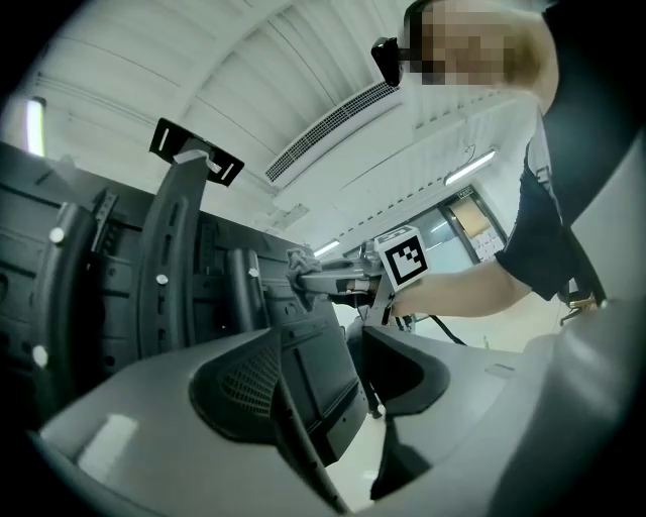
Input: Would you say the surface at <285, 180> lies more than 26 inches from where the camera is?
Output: yes
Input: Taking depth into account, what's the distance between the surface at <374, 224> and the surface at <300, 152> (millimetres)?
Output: That's roughly 2594 millimetres.
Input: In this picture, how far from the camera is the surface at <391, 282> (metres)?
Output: Depth: 0.187 metres.
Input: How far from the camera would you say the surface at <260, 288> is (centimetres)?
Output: The depth is 20.4 centimetres.
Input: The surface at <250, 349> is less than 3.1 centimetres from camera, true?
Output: no
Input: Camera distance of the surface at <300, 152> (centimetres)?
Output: Depth: 116.4 centimetres.
